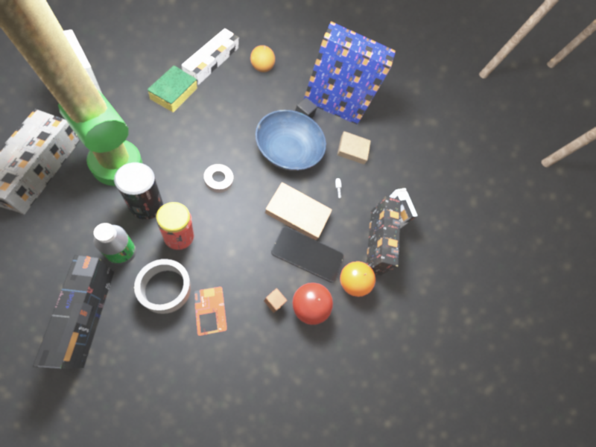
The distance separating the sponge located at (173, 89) and the box located at (384, 236) is roughly 61.4 cm.
The camera sees the spot at pixel (296, 201) at a depth of 75.4 cm.
Relative to the camera, the box located at (384, 236) sits at a depth of 70.3 cm.
